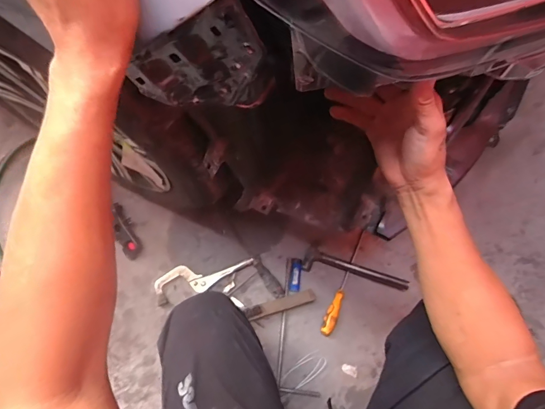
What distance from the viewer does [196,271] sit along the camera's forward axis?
0.887 meters

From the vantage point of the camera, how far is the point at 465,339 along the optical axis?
1.342 ft

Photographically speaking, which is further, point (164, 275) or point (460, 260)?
point (164, 275)

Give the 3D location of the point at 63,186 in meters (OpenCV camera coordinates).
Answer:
(-0.147, -0.012, 0.252)

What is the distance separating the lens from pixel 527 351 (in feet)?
1.301

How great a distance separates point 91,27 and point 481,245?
0.948 metres

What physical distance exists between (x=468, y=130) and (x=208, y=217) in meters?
0.637

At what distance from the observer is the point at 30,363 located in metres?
0.239

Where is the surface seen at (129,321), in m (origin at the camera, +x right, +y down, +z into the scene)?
(-0.335, 0.274, 0.843)

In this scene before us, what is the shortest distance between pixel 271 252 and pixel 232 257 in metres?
0.101

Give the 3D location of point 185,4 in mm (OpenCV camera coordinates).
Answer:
(-67, -154, 278)

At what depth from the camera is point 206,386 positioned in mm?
538

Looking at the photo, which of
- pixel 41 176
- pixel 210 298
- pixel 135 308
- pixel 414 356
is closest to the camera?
pixel 41 176

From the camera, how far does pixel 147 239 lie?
0.929m

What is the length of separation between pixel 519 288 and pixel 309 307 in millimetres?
504

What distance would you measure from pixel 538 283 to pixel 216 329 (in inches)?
30.73

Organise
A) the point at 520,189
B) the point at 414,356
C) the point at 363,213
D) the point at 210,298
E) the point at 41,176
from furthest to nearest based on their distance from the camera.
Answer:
the point at 520,189, the point at 363,213, the point at 210,298, the point at 414,356, the point at 41,176

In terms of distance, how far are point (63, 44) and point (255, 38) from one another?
14.6 centimetres

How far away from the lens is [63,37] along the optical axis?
0.250m

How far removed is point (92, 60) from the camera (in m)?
0.251

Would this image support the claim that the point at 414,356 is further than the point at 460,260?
Yes

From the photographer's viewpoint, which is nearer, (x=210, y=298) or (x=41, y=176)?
(x=41, y=176)

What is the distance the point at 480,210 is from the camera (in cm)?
95.9
